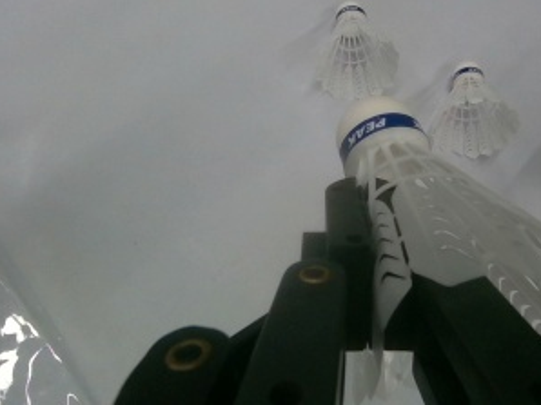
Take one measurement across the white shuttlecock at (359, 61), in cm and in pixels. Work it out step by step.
Physical size: about 5.7 cm
Opposite edges: (346, 99), (371, 27)
Apparent size = sqrt((371 - 346)^2 + (99 - 27)^2) = 76 px
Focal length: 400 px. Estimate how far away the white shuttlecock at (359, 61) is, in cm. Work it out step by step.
Depth = focal length * physical size / apparent size = 400 * 5.7 / 76 = 30.0 cm
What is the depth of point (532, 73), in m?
0.375
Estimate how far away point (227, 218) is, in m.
0.264
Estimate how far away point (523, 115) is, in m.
0.359
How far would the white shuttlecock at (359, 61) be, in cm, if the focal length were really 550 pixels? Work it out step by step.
Depth = focal length * physical size / apparent size = 550 * 5.7 / 76 = 41.2 cm
